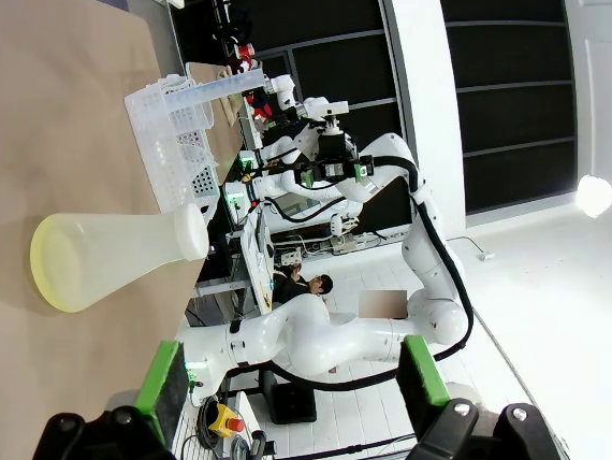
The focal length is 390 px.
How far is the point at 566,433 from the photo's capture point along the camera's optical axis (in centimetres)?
222.7

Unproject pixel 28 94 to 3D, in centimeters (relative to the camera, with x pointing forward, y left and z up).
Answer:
(33.0, 30.2, 15.2)

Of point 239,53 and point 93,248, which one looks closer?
point 93,248

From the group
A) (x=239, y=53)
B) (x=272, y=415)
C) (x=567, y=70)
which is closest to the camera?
(x=272, y=415)

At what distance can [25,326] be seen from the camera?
278mm

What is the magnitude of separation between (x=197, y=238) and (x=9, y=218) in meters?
0.18

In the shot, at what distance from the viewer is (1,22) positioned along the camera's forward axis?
273 millimetres

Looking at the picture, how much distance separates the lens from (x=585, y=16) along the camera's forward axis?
3.65m

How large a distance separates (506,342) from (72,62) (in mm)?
3821

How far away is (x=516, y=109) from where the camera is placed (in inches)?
176.30

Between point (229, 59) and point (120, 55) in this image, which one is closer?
point (120, 55)

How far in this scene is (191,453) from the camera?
827 mm

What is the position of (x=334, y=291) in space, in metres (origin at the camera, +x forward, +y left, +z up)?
(4.573, -0.340, -0.732)

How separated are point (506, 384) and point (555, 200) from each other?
11.461 ft

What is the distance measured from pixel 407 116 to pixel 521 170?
6.408 ft

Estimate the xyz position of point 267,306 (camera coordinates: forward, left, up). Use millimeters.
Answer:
(2226, 221, -447)

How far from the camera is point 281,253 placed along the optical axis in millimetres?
5297

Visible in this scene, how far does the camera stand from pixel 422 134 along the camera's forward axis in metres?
4.36

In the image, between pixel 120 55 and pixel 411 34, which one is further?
pixel 411 34

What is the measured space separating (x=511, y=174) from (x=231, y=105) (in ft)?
13.81

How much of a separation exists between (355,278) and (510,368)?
220.2 cm

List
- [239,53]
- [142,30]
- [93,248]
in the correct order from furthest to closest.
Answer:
[239,53] > [142,30] > [93,248]

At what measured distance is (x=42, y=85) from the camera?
1.172 ft
